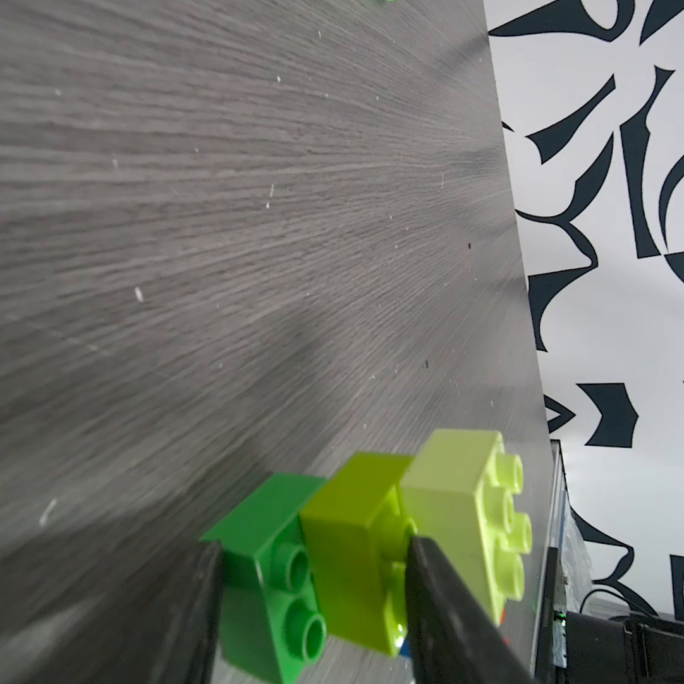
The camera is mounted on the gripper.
Input: Q: how far are the fingertips from the pale lime brick located at (466,513)?
1) 4cm 2) 6cm
Output: 1
Input: What's the range from the camera to the green brick located at (270,592)?
1) 8cm 2) 5cm 3) 3cm
Output: 1
